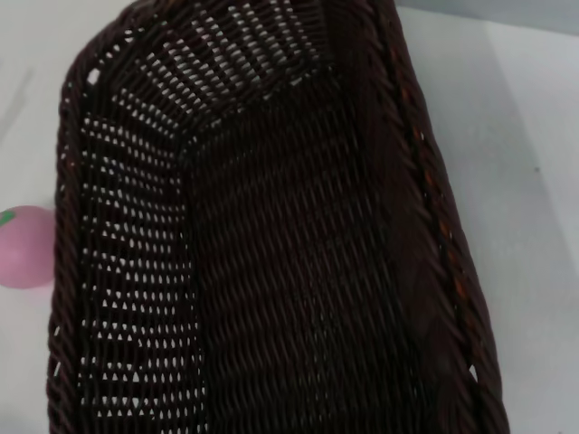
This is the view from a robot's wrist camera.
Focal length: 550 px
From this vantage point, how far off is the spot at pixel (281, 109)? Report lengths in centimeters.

About 38.4 centimeters

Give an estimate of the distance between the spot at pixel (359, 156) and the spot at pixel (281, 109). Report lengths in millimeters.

About 73 millimeters

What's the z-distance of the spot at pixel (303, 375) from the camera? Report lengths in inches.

About 12.6 inches

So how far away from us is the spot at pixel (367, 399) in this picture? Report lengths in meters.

About 0.302 meters

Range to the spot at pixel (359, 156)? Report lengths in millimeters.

About 345 millimeters

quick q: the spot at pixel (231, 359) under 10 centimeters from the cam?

No

